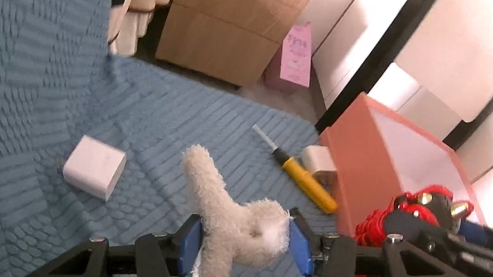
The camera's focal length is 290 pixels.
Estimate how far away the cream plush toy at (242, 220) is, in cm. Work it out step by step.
Physical size ≈ 4.4 cm
Opposite edges: (202, 222), (289, 218)
Size in pixels = √((289 - 202)² + (222 - 218)²) = 87 px
Depth = focal length · physical size / size in pixels = 290 · 4.4 / 87 = 14.7 cm
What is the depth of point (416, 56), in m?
0.380
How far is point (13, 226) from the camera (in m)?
0.182
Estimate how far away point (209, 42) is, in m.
0.949
